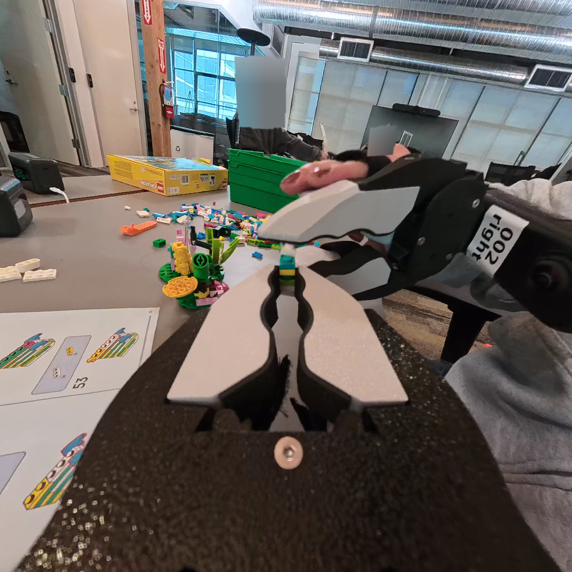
Depth comparison of the point at column 305, row 367 and the instruction sheets near column 71, row 349: the farther is the instruction sheets near column 71, row 349.
The estimated distance from the instruction sheets near column 71, row 349 to the point at column 493, row 335 is 14.5 in.
Relative to the camera, the point at column 493, row 335 sits at a depth of 9.0 in.
